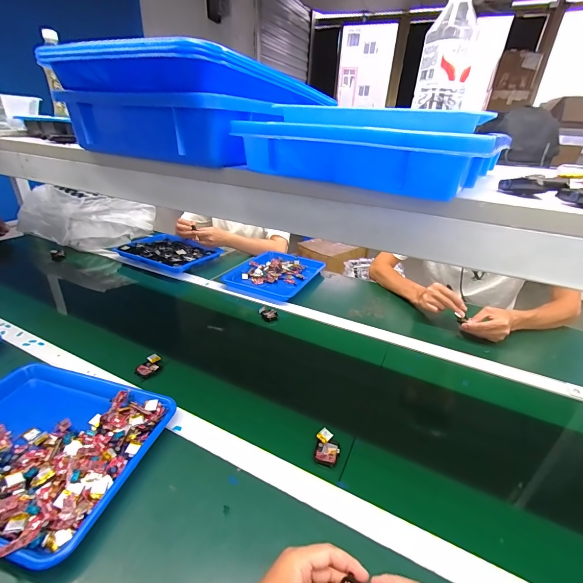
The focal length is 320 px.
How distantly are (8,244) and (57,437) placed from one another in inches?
45.69

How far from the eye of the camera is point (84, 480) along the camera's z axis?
0.428m

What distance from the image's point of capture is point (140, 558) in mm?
370

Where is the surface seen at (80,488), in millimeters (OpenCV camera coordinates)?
(-281, 262, 420)

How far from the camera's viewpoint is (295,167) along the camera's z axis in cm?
28.2

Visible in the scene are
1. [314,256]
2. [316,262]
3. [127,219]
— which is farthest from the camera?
[314,256]

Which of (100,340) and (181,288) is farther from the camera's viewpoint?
(100,340)

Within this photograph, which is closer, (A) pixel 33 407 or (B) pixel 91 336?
(A) pixel 33 407

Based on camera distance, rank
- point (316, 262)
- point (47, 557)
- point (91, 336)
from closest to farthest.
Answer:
1. point (47, 557)
2. point (316, 262)
3. point (91, 336)

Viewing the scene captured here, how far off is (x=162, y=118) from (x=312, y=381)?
1.128 metres

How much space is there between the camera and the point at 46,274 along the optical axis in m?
1.287

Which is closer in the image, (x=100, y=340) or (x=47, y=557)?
(x=47, y=557)

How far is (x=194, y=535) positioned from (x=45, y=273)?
130.4cm

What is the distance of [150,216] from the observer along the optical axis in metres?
1.264

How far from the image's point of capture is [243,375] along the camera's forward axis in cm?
126.5

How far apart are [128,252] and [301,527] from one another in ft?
3.188

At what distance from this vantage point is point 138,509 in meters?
0.418

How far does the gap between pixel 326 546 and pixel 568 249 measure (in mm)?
355

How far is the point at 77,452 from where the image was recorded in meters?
0.461

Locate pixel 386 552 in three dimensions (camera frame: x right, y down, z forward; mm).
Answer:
(118, 323, 390)

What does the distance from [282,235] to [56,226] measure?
32.18 inches

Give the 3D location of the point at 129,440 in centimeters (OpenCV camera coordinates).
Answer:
(-25.0, 23.0, 48.6)

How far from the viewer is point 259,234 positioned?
51.20 inches
